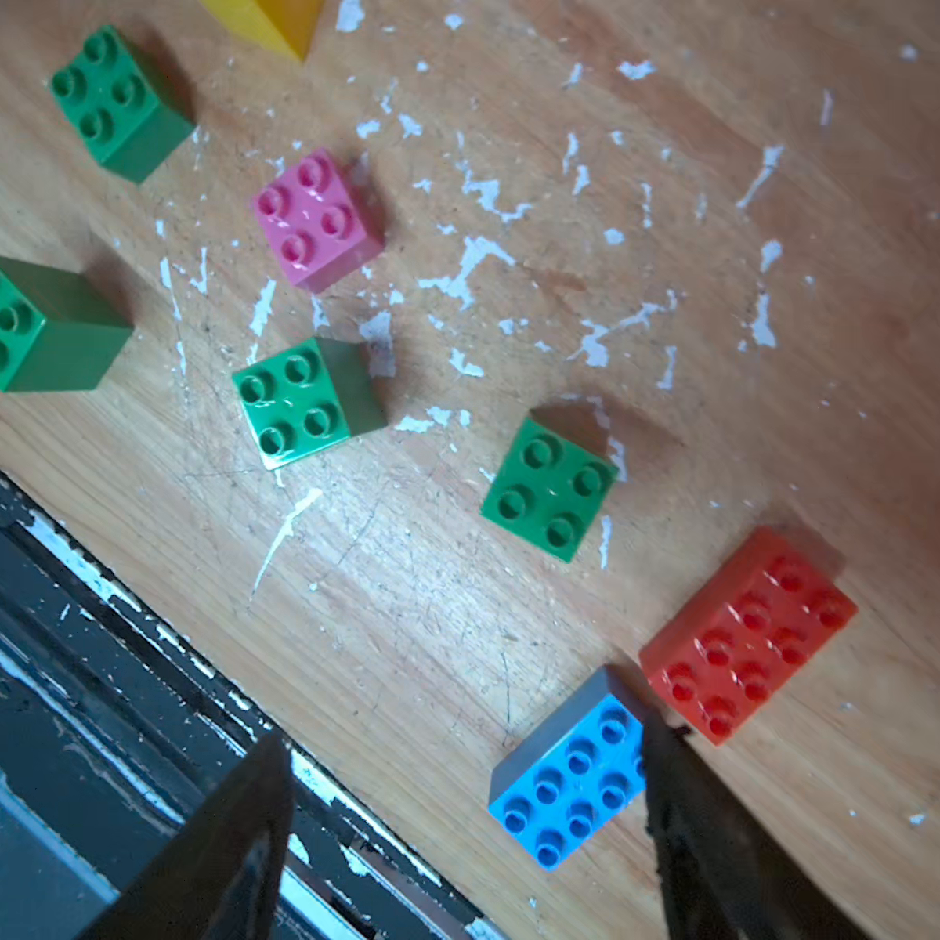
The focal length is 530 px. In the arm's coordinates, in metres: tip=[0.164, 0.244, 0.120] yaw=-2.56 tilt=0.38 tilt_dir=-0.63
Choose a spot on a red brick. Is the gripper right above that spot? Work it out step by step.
Red brick: pixel (749, 636)
Spot straight below the gripper: (512, 574)
Offset right in the image ≈ 0.079 m
Offset up in the image ≈ -0.010 m
Image right, in the arm's axes = (cos(yaw), sin(yaw)) = (cos(-2.56), sin(-2.56)) = (-0.836, -0.549)
Image up, in the arm's axes = (-sin(yaw), cos(yaw)) = (0.549, -0.836)
Move = offset right × image right + offset up × image up = 0.079 × (-0.836, -0.549) + (-0.010) × (0.549, -0.836) = (-0.072, -0.035) m
Goal = tip + move = (0.164, 0.244) + (-0.072, -0.035) = (0.092, 0.209) m
Distance to move = √((-0.072)² + (-0.035)²) = 0.080 m
Lined up (within 0.02 m)? 0.080 ≥ 0.02, so no
